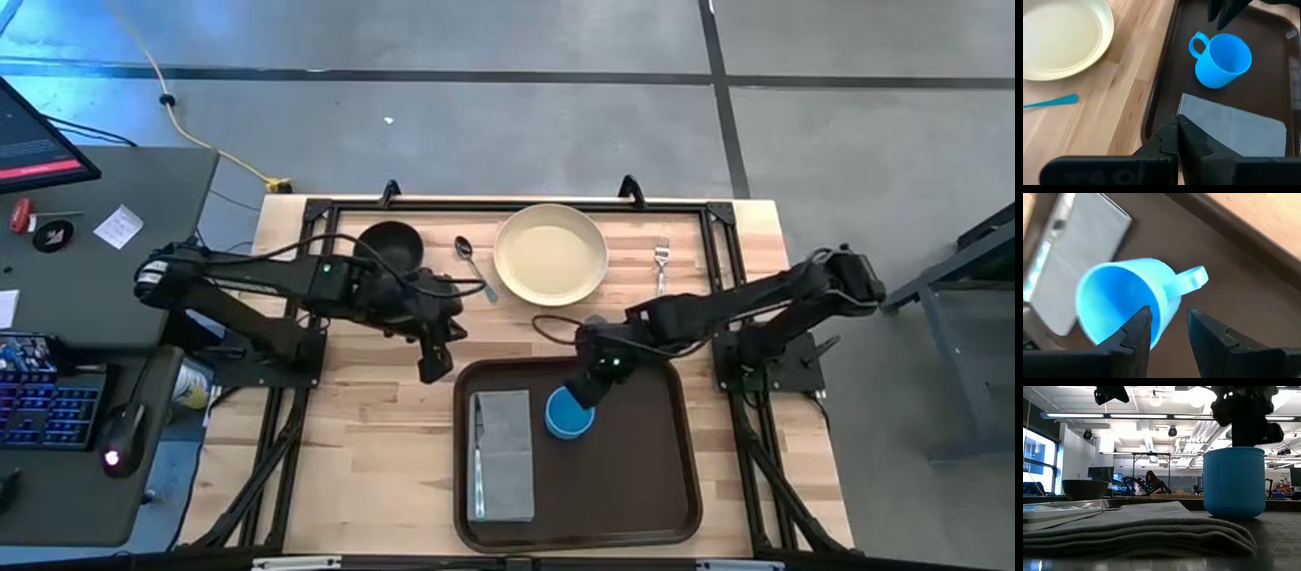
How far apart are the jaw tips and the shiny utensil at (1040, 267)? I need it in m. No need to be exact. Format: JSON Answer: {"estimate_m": 0.27}
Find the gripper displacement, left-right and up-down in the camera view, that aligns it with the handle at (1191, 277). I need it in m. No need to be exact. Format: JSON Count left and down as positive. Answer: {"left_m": -0.02, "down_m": -0.01}
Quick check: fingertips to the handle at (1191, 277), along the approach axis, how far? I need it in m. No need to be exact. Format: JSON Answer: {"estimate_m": 0.03}
